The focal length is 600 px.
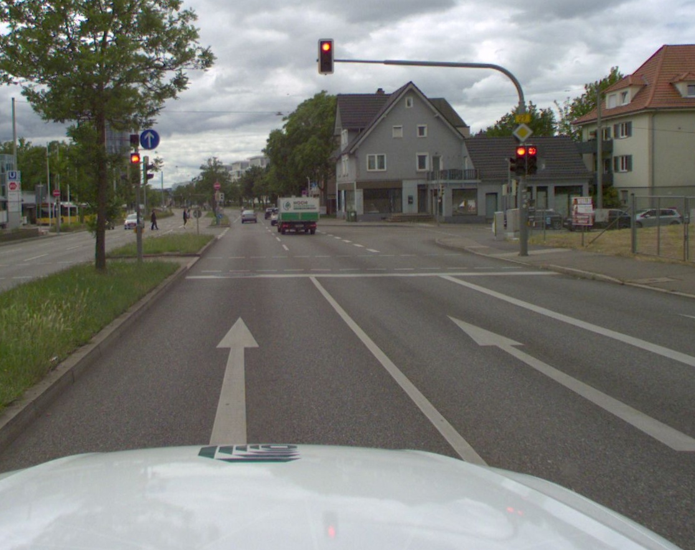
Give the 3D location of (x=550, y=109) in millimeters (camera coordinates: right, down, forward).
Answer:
(18550, -15620, 60434)

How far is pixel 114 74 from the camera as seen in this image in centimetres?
912

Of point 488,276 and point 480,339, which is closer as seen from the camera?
point 480,339

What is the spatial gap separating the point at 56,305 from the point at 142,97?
7.49m

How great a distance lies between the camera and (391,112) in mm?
53332

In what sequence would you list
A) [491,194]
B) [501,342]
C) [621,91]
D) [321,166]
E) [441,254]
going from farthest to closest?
[321,166] → [621,91] → [491,194] → [441,254] → [501,342]

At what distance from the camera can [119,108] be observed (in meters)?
9.76

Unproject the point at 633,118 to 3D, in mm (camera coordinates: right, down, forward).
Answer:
(23331, -13282, 55102)

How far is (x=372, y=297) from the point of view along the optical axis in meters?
11.0

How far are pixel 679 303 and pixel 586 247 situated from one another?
30.8ft

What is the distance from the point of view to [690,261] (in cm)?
1522

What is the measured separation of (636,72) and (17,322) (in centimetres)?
6289

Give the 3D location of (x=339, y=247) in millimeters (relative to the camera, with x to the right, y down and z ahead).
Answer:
(-477, -1083, 23712)

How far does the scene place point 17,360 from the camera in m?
5.05

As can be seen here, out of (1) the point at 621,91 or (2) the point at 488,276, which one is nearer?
(2) the point at 488,276

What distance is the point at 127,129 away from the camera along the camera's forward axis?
43.8 feet

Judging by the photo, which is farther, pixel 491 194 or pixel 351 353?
pixel 491 194

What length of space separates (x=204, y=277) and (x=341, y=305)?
4880mm

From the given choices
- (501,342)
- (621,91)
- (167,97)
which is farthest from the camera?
(621,91)

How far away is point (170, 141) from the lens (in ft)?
54.4

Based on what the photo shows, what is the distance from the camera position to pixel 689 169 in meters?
53.8

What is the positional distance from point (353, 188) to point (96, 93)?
4619 centimetres

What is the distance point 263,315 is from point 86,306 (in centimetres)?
262
